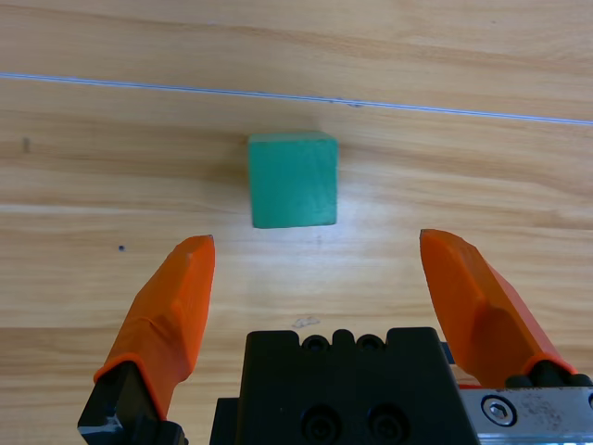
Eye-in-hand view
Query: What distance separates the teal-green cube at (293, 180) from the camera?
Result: The estimated depth of the teal-green cube at (293, 180) from the camera is 16.3 cm.
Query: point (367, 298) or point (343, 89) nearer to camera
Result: Between point (367, 298) and point (343, 89), the one closer to the camera is point (343, 89).
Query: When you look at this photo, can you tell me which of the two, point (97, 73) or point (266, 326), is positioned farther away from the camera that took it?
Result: Given point (97, 73) and point (266, 326), the farther one from the lens is point (266, 326).
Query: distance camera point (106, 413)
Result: The camera depth at point (106, 413) is 7.2 cm.
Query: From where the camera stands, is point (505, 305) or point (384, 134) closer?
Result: Out of point (505, 305) and point (384, 134), closest to the camera is point (505, 305).
